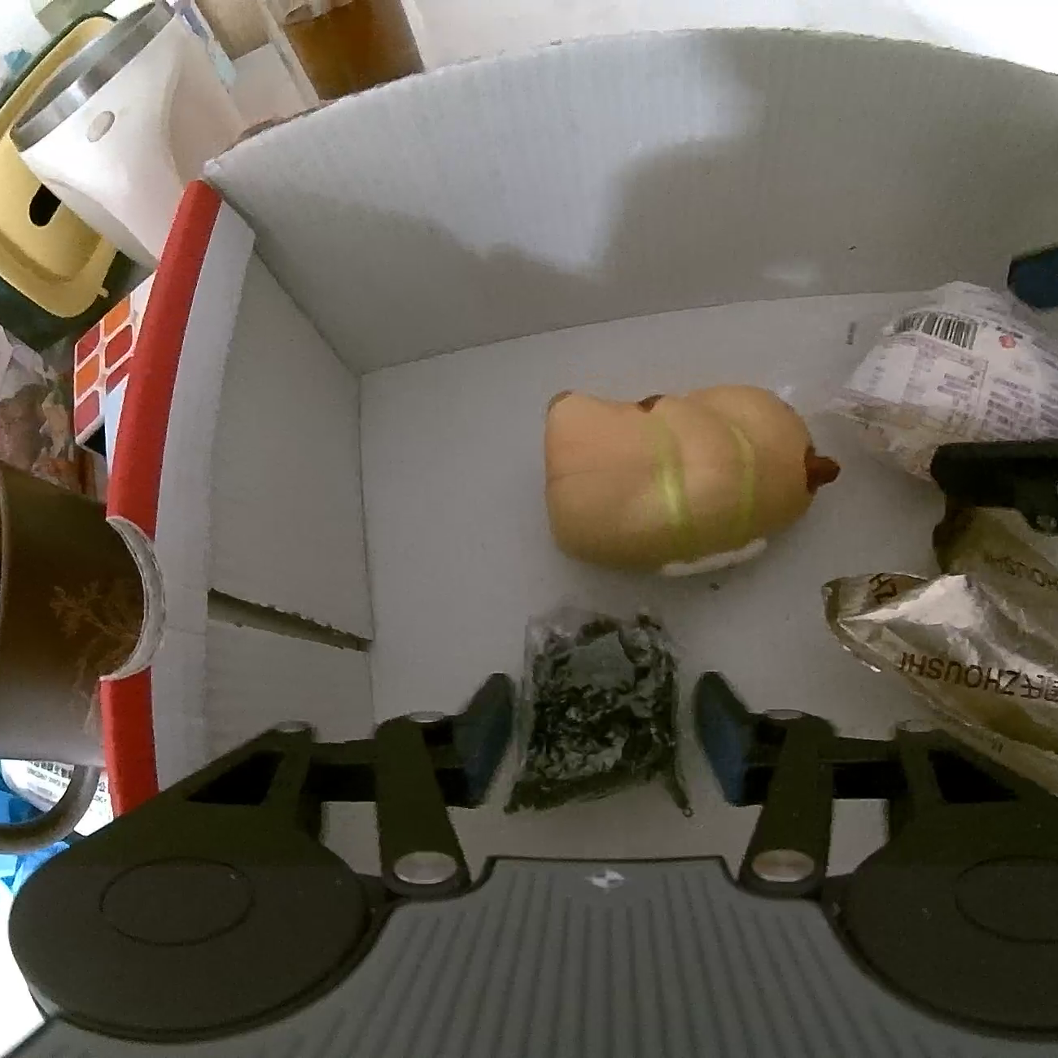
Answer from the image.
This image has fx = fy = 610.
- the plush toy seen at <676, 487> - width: 4.5 centimeters
